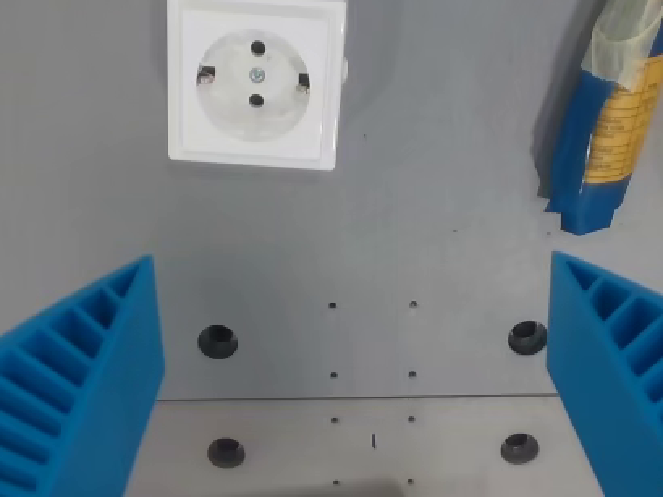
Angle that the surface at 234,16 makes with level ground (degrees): 13
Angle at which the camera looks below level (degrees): 66
